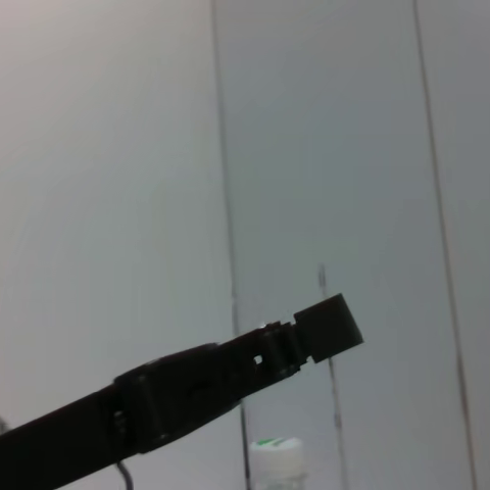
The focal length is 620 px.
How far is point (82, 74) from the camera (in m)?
0.832
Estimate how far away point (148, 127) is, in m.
0.871
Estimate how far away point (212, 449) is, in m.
0.855
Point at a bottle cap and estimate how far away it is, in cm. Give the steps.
Pixel: (275, 450)
Endpoints: (251, 461), (302, 456)
Size in pixels = √((302 - 251)² + (461 - 456)²) = 51 px
Real size ≈ 2.9 cm
Depth = focal length × real size / size in pixels = 620 × 2.9 / 51 = 35.3 cm
